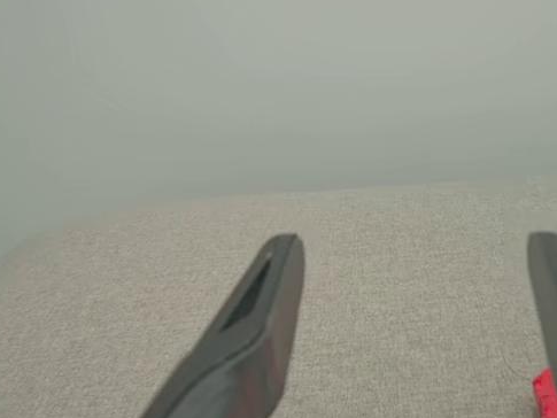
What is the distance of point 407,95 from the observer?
28.47 inches

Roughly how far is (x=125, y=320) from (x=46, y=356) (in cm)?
4.4

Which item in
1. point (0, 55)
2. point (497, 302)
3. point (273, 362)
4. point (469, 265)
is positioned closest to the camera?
point (273, 362)

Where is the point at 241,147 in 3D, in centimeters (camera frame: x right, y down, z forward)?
(-4.5, -8.2, 80.0)

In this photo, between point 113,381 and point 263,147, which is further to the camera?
point 263,147

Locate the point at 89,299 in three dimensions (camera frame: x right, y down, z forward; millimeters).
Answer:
(-117, 58, 401)

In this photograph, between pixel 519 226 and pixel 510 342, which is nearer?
pixel 510 342

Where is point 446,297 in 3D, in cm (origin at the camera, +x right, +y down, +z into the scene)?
(9.7, 5.3, 31.7)

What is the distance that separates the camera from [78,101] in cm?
80.6

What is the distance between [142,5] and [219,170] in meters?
0.23

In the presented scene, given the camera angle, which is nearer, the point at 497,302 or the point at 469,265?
the point at 497,302

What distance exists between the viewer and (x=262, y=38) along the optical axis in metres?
0.72

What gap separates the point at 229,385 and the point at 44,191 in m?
0.86

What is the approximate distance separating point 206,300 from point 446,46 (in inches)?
18.93

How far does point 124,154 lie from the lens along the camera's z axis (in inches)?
32.75

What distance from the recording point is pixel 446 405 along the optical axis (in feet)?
0.82

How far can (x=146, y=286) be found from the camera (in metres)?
0.40

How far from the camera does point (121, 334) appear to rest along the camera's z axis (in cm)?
35.6

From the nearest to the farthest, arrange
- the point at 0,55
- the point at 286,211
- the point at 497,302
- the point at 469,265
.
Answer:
the point at 497,302
the point at 469,265
the point at 286,211
the point at 0,55

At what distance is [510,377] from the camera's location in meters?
0.26

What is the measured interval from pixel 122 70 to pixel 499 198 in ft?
1.74

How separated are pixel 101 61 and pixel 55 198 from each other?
0.722 ft

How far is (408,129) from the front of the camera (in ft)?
2.44
